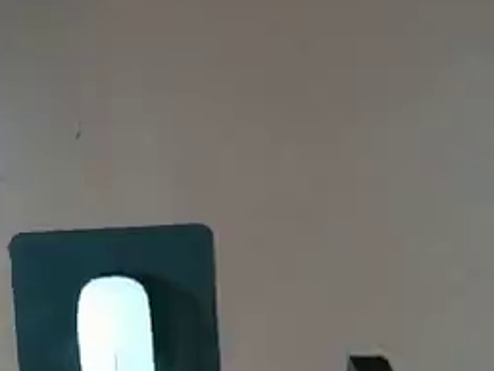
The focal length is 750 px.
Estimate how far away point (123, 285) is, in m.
0.578
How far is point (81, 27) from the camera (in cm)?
58.2
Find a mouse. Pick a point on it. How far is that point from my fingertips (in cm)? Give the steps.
Where the fingertips would meet: at (134, 362), depth ≈ 15.6 cm
Mouse: at (118, 346), depth ≈ 58.0 cm
Forward = object depth - fingertip depth = 58.0 - 15.6 = 42.4 cm
Right of the fingertips ≈ -3.6 cm
Down from the fingertips ≈ 13.7 cm
Total distance = √(forward² + right² + down²) = √(42.4² + (-3.6)² + 13.7²) = 44.7 cm
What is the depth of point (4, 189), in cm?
59.5
